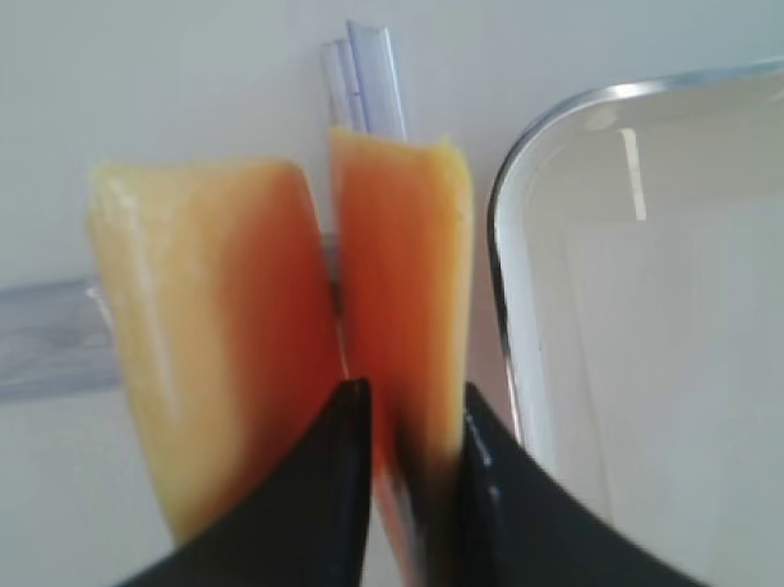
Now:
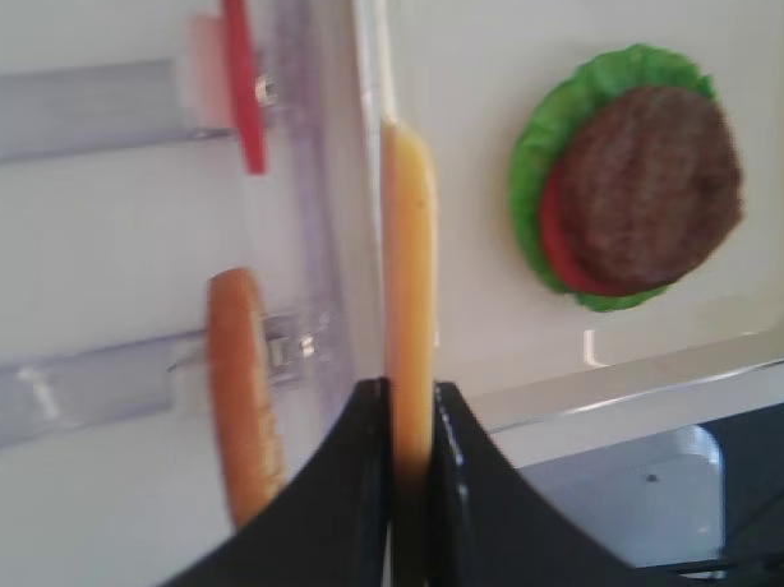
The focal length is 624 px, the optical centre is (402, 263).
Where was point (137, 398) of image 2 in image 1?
out of view
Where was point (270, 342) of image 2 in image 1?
out of view
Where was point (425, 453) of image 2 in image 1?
on the gripper
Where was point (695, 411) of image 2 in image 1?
out of view
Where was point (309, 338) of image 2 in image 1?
out of view
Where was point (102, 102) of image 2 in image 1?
out of view
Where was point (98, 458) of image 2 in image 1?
out of view
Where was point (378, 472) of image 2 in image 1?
on the gripper
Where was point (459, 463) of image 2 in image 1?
on the gripper
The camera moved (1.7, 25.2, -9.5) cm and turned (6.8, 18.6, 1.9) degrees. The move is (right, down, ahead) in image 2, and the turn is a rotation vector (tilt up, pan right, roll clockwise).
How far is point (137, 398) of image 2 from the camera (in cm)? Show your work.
In image 1: out of view, so can't triangulate
Estimated depth ≈ 28.1 cm
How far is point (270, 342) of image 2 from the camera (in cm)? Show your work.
In image 1: out of view, so can't triangulate
Estimated depth ≈ 29.2 cm
